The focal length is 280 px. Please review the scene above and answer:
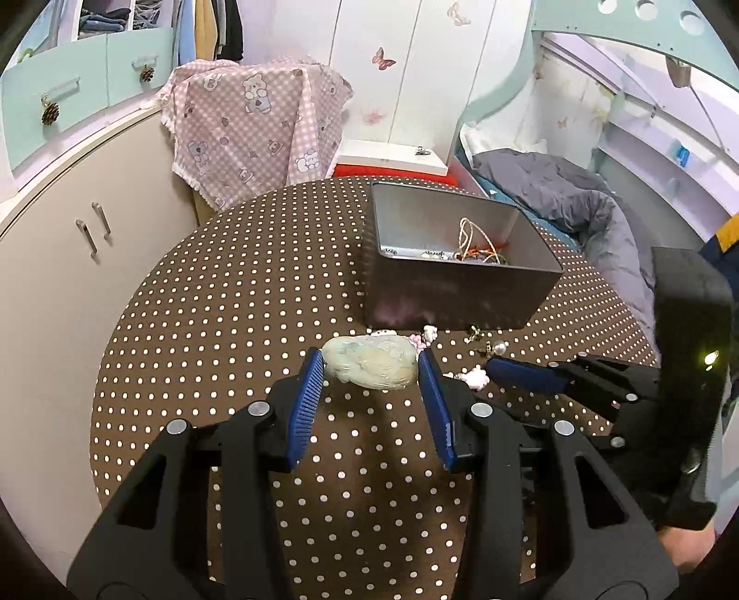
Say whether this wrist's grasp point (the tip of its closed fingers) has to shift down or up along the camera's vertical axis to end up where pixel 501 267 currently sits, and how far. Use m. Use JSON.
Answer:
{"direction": "up", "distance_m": 0.046}

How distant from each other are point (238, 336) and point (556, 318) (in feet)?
0.914

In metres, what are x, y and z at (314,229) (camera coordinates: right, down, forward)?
(-0.055, -0.054, 0.275)

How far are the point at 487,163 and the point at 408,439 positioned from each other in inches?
54.25

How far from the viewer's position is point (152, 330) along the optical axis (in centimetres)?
16.6

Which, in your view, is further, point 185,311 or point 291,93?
point 291,93

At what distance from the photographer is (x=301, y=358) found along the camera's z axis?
6.97 inches

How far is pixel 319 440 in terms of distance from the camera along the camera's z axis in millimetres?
141

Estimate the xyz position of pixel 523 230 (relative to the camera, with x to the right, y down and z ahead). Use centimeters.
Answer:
(13.8, -4.9, 23.1)

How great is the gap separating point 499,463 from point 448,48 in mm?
1698

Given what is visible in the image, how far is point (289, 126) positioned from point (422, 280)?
0.782m

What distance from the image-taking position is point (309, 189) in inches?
13.10

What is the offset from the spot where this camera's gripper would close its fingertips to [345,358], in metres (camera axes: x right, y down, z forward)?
(-0.010, -0.004, -0.013)

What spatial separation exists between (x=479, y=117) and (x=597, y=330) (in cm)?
155.7

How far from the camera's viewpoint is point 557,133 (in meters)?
1.389

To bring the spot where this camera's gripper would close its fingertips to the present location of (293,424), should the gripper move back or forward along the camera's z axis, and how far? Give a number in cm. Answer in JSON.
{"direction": "back", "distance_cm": 5.7}

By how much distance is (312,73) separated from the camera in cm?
70.9

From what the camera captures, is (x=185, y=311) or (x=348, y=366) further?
(x=185, y=311)

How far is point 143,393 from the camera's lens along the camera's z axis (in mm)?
132

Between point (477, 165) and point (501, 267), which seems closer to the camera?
point (501, 267)

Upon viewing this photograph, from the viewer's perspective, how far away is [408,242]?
0.266 meters

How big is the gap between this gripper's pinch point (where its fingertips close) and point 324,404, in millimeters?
52

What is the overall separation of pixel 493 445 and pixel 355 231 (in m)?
0.246

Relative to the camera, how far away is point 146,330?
0.539ft

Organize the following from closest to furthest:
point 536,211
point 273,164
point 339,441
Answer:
point 339,441
point 273,164
point 536,211

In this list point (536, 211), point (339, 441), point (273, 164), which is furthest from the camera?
point (536, 211)

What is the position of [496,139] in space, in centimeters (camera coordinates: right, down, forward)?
(74.8, -86.7, 143.2)
